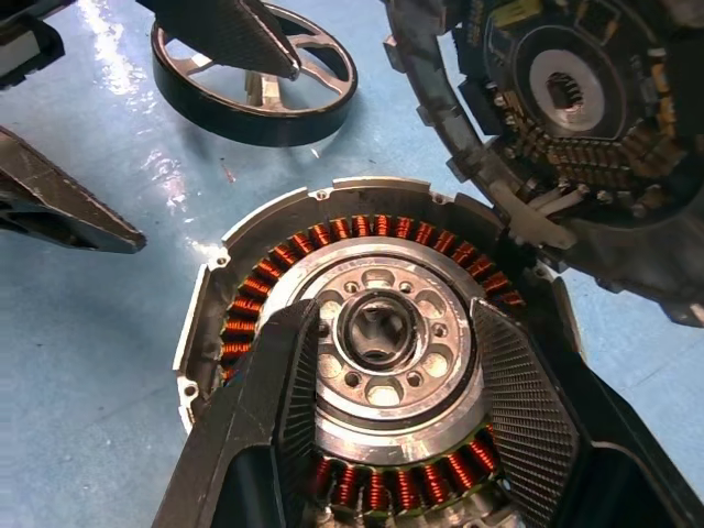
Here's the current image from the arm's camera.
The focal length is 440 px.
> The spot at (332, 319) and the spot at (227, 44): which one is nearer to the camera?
the spot at (332, 319)
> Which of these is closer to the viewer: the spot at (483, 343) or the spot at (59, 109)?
the spot at (483, 343)
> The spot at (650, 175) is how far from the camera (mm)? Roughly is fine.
72 millimeters
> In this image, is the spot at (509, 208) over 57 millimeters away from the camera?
yes
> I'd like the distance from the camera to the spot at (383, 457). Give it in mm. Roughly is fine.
91 millimeters
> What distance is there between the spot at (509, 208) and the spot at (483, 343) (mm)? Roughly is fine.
35 millimeters
